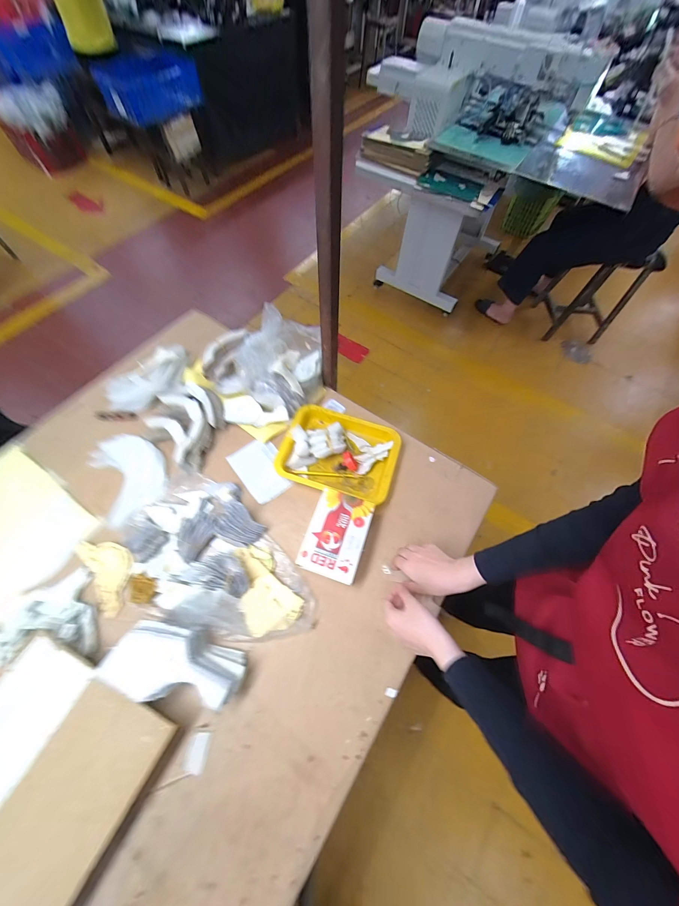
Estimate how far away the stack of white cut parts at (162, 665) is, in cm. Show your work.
Edges: (105, 655), (243, 683)
Physical size ≈ 22.6 cm
Size in pixels = √((243 − 105)² + (683 − 655)²) = 141 px
Focal length ≈ 300 px
Distance from the camera = focal length × physical size / size in pixels = 300 × 22.6 / 141 = 48.1 cm
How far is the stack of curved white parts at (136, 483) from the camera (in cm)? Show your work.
Edges: (104, 440), (127, 524)
Physical size ≈ 19.6 cm
Size in pixels = √((127 − 104)² + (524 − 440)²) = 87 px
Distance from the camera = focal length × physical size / size in pixels = 300 × 19.6 / 87 = 67.6 cm
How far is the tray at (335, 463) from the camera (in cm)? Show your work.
Edges: (282, 439), (395, 474)
Physical size ≈ 27.2 cm
Size in pixels = √((395 − 282)² + (474 − 439)²) = 118 px
Distance from the camera = focal length × physical size / size in pixels = 300 × 27.2 / 118 = 69.2 cm
